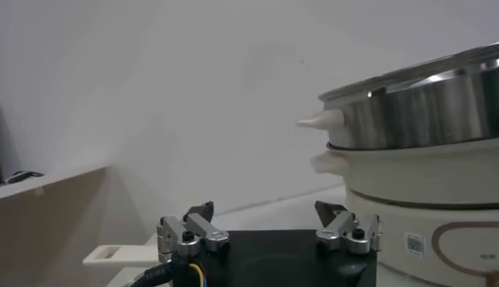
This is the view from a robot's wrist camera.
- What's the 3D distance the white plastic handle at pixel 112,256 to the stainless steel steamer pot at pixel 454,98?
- 415 mm
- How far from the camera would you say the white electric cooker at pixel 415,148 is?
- 226 mm
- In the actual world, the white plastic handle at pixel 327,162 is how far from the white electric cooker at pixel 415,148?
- 114 mm
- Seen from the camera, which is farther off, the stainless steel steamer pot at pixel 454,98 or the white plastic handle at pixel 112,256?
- the white plastic handle
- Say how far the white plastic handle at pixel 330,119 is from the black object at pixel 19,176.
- 654 mm
